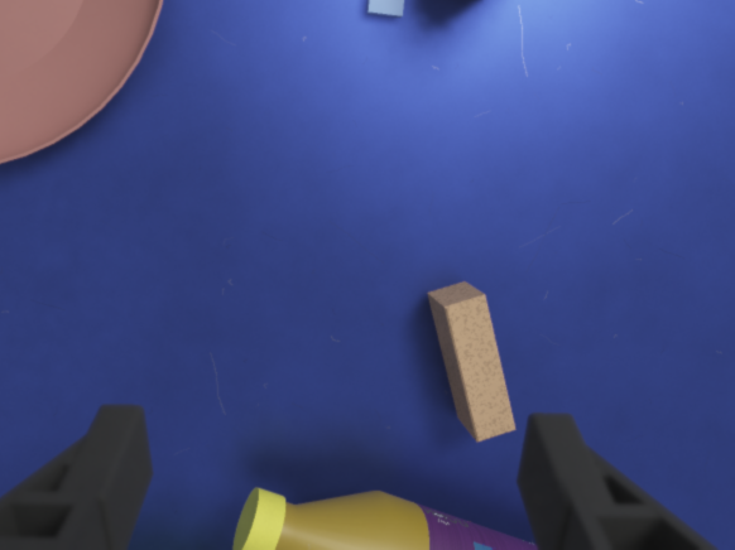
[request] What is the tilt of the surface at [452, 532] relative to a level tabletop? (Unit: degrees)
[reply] Around 76°
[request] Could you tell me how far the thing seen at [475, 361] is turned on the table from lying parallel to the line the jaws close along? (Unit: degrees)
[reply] Around 74°
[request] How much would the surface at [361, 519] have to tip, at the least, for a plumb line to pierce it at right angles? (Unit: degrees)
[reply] Around 70°
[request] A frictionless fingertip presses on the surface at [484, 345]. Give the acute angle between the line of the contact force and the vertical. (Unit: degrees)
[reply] Around 0°
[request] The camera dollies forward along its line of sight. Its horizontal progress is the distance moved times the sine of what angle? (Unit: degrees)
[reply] Around 17°
